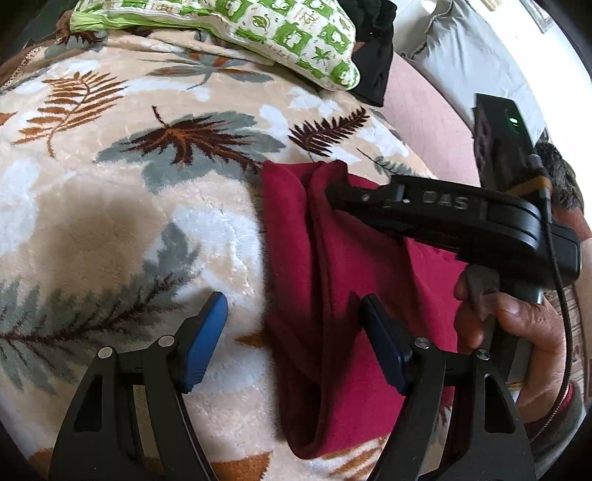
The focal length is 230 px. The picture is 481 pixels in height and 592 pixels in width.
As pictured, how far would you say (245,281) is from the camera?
135 mm

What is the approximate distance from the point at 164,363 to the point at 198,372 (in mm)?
16

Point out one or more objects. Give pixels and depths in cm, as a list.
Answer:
- dark red garment [355,281]: 13.3 cm
- leaf-patterned blanket [111,207]: 10.7 cm

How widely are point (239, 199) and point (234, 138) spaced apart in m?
0.08

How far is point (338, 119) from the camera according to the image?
0.33m

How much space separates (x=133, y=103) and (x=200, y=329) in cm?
22.1

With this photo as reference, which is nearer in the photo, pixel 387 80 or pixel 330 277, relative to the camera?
pixel 330 277

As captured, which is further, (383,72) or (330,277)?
(383,72)

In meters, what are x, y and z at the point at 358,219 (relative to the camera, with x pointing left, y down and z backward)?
(-0.046, -0.016, -0.157)

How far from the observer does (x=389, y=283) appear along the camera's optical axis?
149 mm

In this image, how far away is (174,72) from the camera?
199 millimetres

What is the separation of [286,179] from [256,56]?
0.821ft

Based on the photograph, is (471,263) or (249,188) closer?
(471,263)

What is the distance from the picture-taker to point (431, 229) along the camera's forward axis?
0.11m

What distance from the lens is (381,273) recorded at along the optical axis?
148 mm

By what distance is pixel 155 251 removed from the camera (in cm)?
11.4

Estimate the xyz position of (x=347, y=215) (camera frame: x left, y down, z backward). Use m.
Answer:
(-0.039, -0.019, -0.160)

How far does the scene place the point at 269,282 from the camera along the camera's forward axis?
0.14 m
